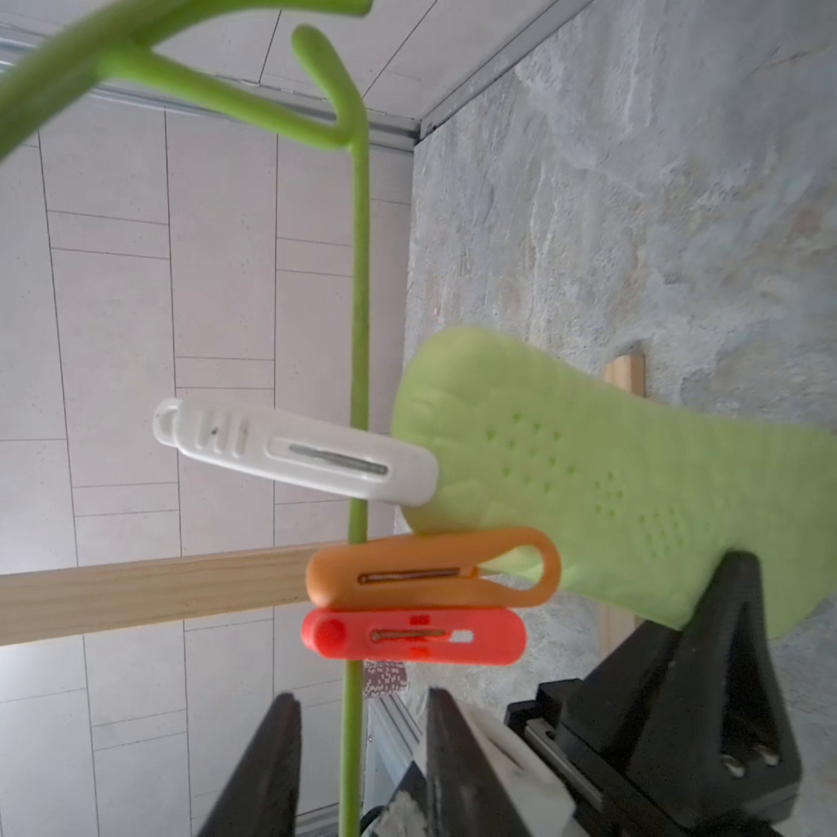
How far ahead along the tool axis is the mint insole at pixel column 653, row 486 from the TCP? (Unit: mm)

63 mm

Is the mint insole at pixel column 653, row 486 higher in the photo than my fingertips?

yes

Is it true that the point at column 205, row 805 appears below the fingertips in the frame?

yes

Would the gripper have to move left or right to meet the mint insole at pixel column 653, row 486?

right

